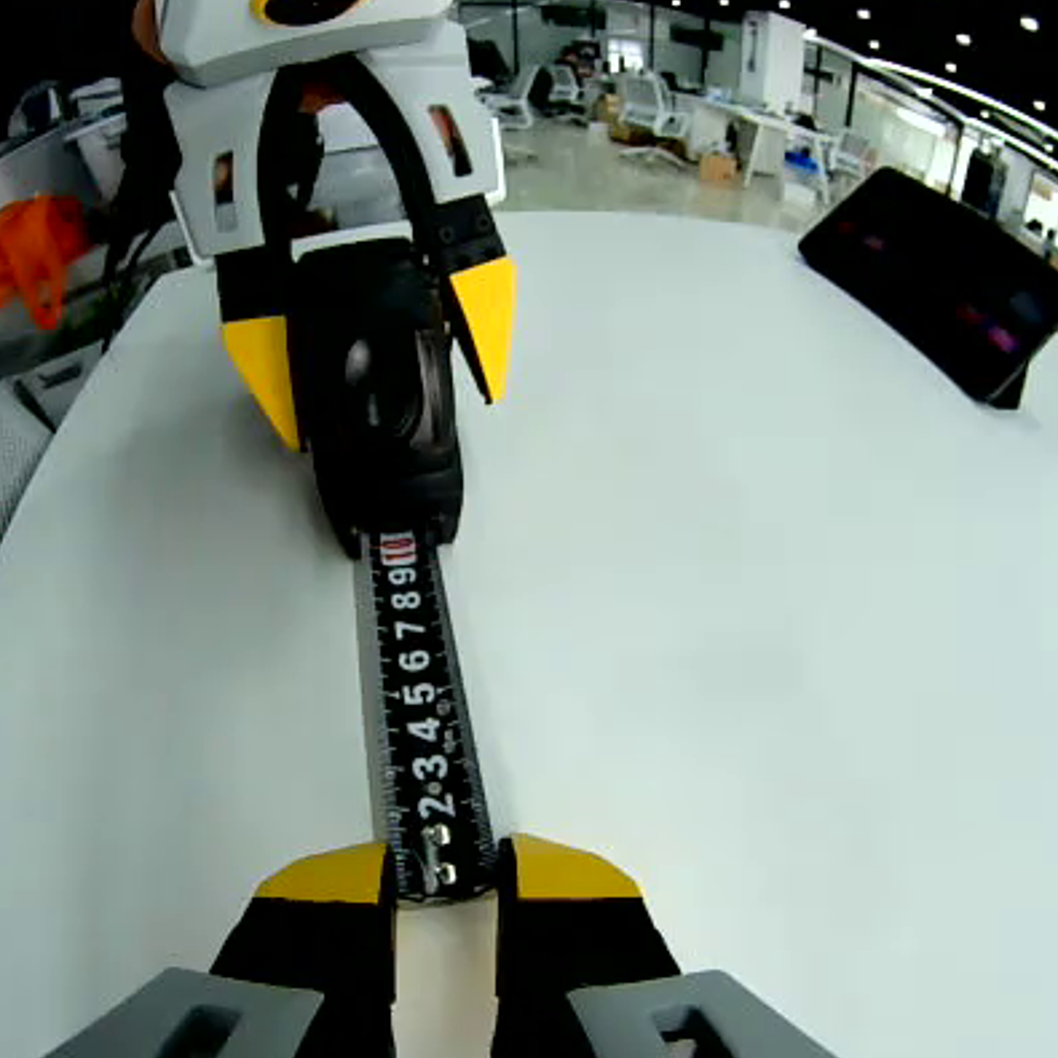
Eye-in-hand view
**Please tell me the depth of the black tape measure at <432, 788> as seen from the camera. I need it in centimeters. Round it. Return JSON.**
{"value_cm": 13}

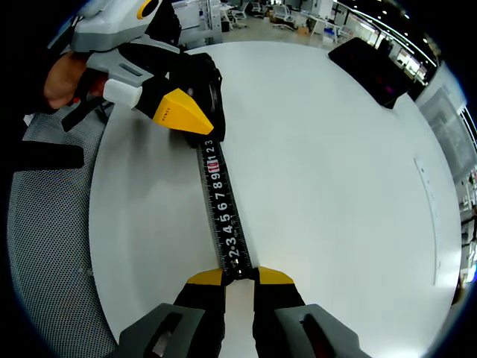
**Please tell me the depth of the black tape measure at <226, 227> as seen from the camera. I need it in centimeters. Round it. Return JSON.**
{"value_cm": 12}

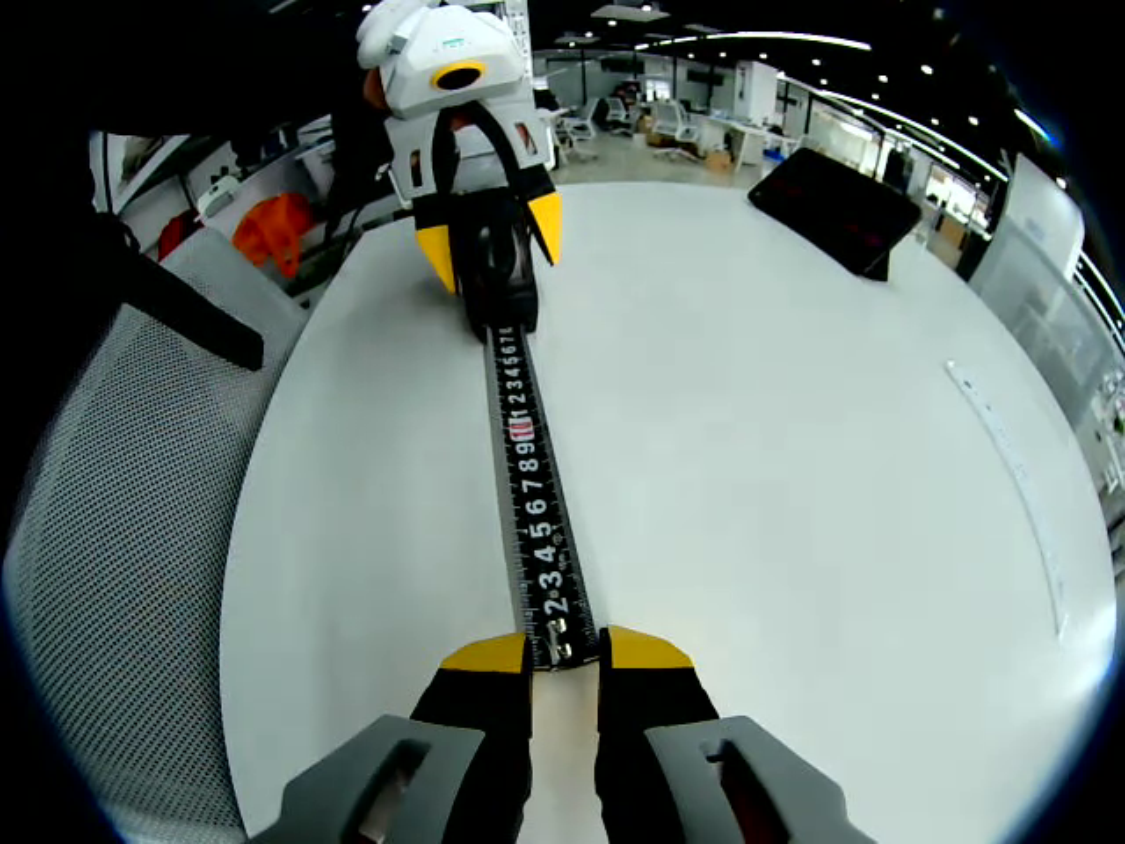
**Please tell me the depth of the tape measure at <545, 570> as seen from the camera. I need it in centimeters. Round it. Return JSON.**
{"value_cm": 13}

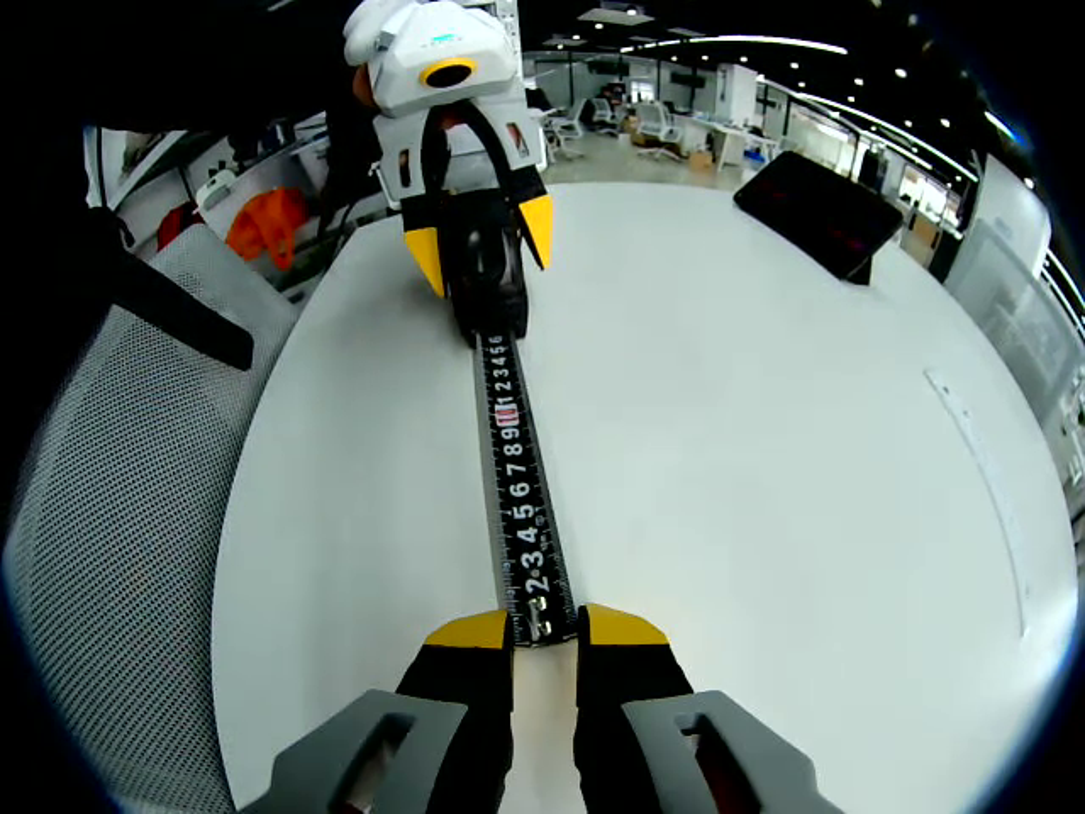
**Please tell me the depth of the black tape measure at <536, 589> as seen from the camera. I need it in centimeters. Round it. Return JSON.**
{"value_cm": 12}

